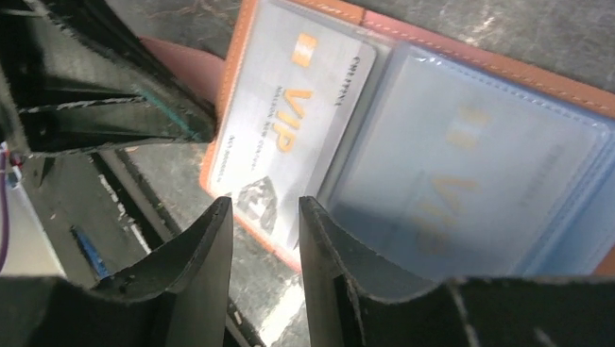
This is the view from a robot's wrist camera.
Can you tell me which is farther away, the spot at pixel (39,184) or the spot at pixel (336,322)? Tell me briefly. Answer: Probably the spot at pixel (39,184).
Can you tell me which is farther away, the spot at pixel (131,82) or the spot at pixel (159,35)? Tell me briefly. Answer: Probably the spot at pixel (159,35).
Can you tell me which is farther away, the spot at pixel (88,50) or the spot at pixel (506,165)? Tell me briefly. Answer: Probably the spot at pixel (88,50).
Report the point-to-point distance between the spot at pixel (39,184) and the spot at pixel (200,5). Tell me briefly. Answer: It's about 24.6 centimetres.
From the camera, how far is the spot at pixel (200,5)? Tell me briefly. Answer: Somewhere near 19.1 centimetres.
Q: distance between the spot at pixel (131,82) and the spot at pixel (336,322)? Tell me briefly. Answer: Straight line: 13.7 centimetres.
